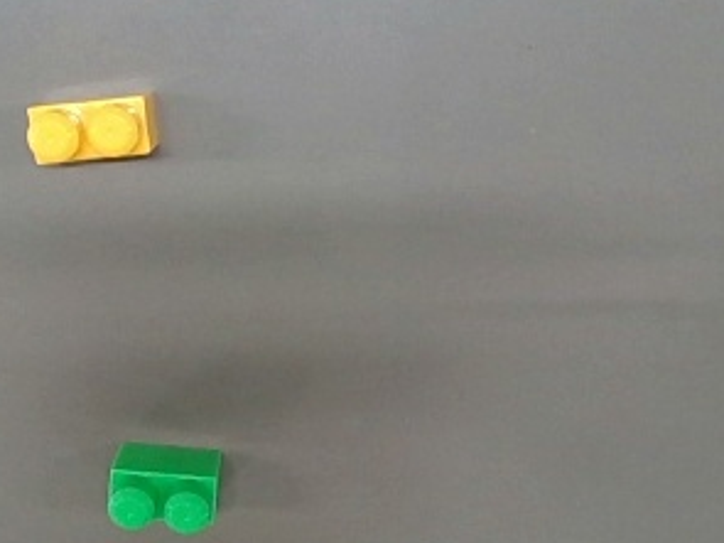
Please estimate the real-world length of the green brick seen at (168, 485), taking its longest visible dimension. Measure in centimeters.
6.3 centimeters.

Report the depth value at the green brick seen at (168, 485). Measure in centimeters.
55.3 centimeters.

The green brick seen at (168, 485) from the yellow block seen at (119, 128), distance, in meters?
0.207 meters.

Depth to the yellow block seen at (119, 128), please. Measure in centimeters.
50.8 centimeters.

